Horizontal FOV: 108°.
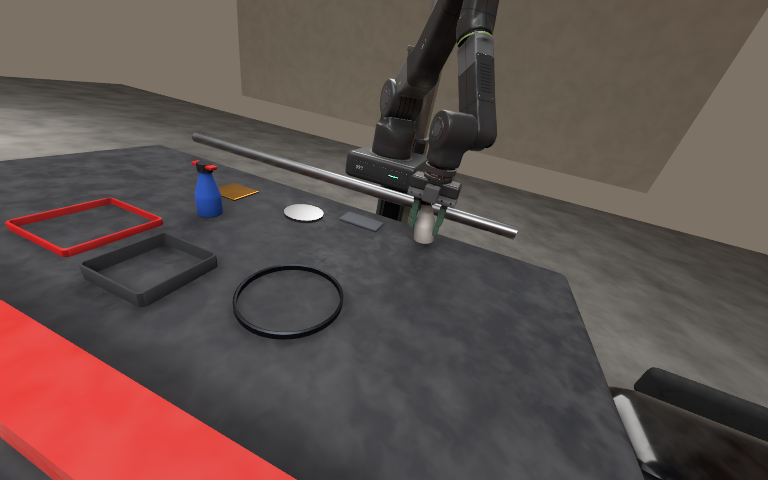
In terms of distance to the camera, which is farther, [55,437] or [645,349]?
[645,349]

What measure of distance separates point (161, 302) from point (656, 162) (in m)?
9.356

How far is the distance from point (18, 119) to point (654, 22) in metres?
10.744

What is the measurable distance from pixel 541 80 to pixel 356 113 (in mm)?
5002

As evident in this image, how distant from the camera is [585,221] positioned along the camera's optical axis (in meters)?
3.986

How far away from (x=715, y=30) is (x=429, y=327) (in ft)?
30.244

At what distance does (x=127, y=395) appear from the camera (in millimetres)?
236

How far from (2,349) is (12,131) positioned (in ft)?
16.183

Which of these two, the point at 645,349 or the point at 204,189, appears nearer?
the point at 204,189

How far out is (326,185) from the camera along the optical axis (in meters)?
3.401

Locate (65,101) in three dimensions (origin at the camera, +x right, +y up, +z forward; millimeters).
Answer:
(-5322, 2314, 4722)

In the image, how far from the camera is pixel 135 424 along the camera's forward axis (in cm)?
21.9

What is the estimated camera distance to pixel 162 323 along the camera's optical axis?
383 millimetres

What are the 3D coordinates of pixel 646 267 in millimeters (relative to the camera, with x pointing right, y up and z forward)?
(2736, -287, 2945)

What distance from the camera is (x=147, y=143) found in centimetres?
358.8

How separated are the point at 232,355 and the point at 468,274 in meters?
0.472

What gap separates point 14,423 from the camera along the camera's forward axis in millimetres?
207

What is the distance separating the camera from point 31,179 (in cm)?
65.5

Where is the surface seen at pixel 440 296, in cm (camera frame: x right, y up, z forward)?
(10.8, -10.8, 54.2)

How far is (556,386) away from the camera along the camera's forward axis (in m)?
0.407

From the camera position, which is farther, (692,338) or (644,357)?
(692,338)

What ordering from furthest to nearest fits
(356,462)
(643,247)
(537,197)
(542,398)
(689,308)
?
(537,197)
(643,247)
(689,308)
(542,398)
(356,462)

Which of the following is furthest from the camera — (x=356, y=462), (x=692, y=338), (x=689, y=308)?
(x=689, y=308)
